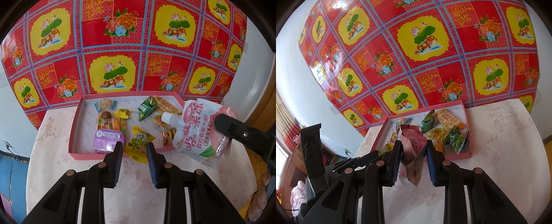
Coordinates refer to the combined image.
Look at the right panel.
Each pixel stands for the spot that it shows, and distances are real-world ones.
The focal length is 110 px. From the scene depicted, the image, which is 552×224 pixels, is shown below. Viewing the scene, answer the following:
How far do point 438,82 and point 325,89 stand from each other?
1.653 feet

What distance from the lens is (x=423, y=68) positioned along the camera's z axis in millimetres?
259

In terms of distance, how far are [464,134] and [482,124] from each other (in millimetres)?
83

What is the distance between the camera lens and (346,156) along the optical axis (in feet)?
3.771

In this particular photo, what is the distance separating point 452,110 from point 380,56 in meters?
0.265

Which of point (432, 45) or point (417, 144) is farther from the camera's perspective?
point (432, 45)

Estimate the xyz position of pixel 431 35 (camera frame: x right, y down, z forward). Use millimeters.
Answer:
(39, -185, 193)

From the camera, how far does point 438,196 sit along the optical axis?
0.160 meters

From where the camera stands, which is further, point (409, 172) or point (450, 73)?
point (450, 73)

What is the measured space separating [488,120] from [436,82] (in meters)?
0.178

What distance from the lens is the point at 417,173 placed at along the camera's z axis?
11.0 centimetres

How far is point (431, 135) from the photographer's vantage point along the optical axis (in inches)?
10.43

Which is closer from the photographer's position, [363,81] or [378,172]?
[378,172]

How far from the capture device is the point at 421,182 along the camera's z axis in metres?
0.199

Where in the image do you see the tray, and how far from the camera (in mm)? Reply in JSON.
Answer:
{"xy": [459, 156], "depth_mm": 187}

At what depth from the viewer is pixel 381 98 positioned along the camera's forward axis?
0.356m

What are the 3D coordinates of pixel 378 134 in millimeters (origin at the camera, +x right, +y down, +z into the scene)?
(-125, 67, 354)

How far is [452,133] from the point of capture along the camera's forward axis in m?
0.217
